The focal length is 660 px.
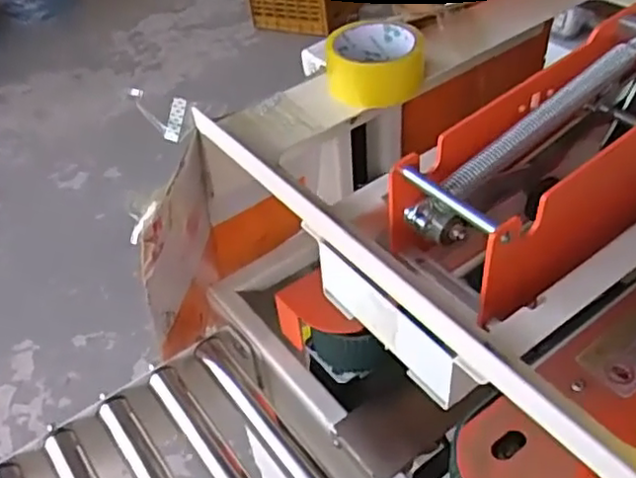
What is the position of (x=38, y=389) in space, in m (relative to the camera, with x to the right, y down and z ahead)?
(-0.596, 0.321, 1.403)

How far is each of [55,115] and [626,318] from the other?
1.997 metres

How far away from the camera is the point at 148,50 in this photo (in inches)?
103.02

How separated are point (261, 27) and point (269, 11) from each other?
0.070 meters

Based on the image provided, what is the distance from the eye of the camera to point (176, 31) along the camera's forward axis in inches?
106.34

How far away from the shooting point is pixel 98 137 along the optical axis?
7.042 ft

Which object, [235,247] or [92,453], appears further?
[235,247]

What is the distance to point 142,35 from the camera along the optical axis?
267.8cm

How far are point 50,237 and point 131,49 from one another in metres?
0.980

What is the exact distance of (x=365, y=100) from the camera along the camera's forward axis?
0.630 meters

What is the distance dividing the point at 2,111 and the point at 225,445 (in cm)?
203.1

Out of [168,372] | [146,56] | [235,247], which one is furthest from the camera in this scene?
[146,56]

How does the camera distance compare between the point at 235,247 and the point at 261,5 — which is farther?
the point at 261,5

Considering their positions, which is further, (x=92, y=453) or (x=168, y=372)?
(x=168, y=372)

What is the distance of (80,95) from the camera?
7.632 feet

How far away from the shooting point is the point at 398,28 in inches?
26.22

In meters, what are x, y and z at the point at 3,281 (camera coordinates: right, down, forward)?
(-0.936, 0.128, 1.961)

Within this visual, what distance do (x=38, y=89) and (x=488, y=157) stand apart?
2.215 m

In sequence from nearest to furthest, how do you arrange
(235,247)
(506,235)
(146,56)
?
1. (506,235)
2. (235,247)
3. (146,56)

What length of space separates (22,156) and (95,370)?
0.872m

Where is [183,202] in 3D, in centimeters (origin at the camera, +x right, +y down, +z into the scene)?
(-12.8, -3.4, 62.7)

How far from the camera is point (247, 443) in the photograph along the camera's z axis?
62.0 centimetres

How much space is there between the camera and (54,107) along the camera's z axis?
2200mm
